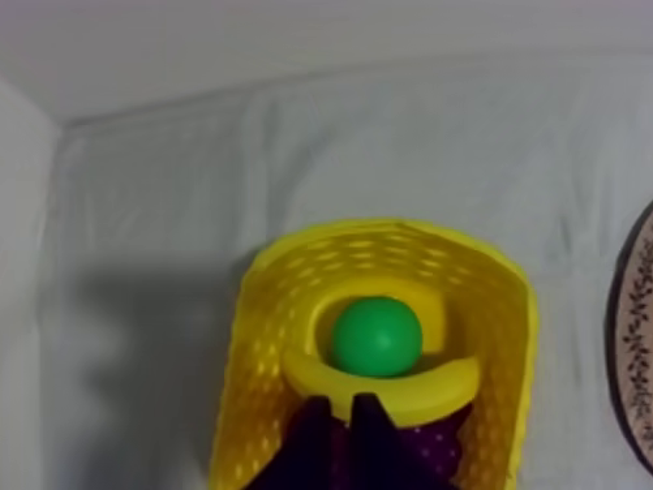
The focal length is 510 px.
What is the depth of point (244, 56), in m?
0.439
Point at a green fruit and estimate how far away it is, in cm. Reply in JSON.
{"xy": [376, 335], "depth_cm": 34.8}
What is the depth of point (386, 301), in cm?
36.1
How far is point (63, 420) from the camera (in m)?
0.421
